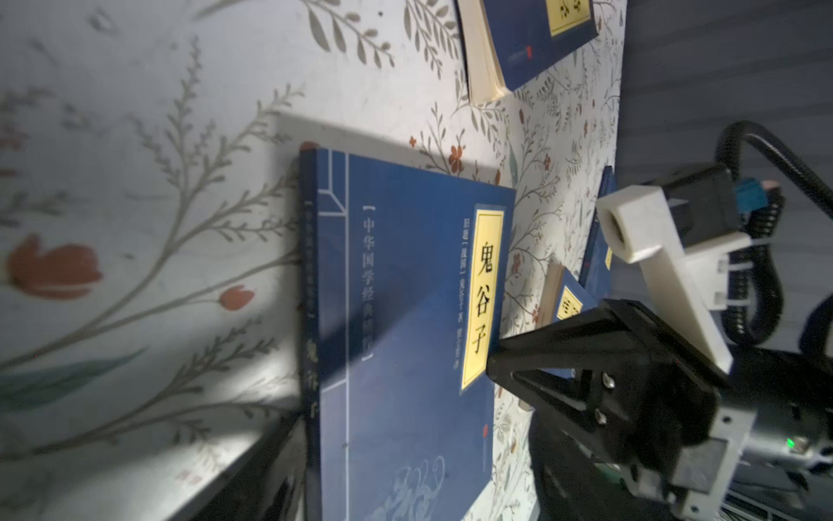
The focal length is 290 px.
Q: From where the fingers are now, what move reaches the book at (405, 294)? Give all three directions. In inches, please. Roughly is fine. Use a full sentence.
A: Along the gripper's own axes, the book at (405, 294) is offset from the fingertips by 0 inches left, 1 inch up and 1 inch forward.
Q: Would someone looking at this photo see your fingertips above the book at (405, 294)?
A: No.
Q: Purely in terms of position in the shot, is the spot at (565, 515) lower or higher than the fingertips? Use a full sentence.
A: The spot at (565, 515) is lower in the shot.
